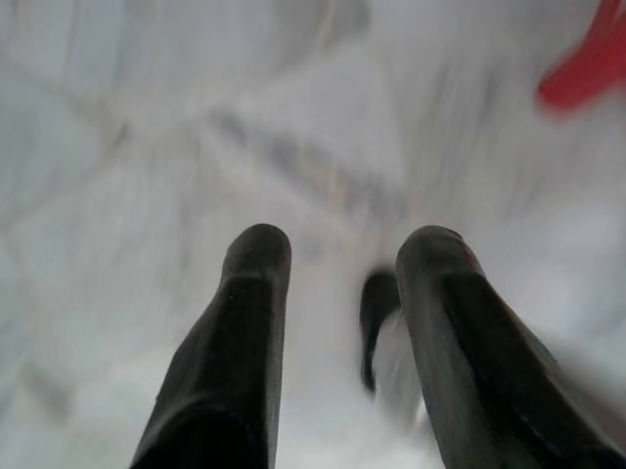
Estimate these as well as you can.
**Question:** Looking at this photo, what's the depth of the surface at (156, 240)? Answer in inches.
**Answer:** Approx. 27.0 inches.

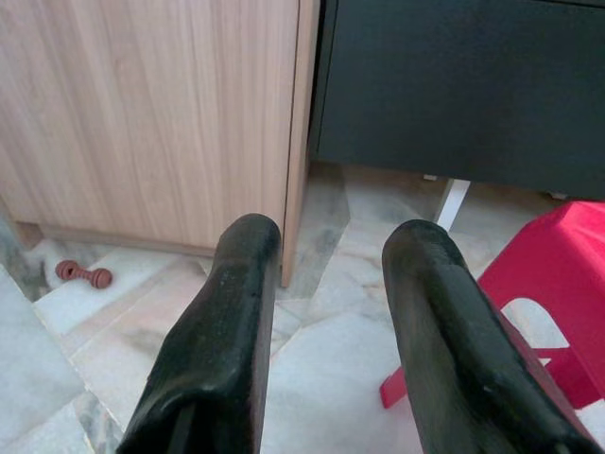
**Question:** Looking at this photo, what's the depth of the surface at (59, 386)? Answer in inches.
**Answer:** Approx. 24.7 inches.

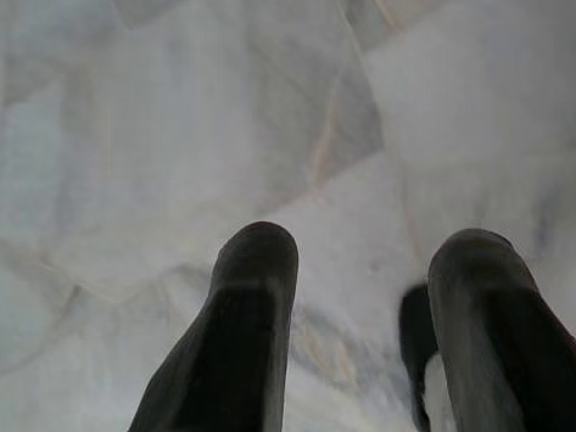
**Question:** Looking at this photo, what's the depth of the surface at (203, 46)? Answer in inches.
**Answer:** Approx. 28.1 inches.

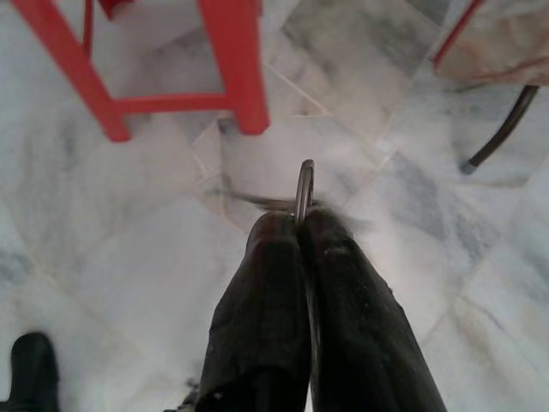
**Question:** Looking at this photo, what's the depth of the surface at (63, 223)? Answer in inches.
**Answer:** Approx. 26.7 inches.

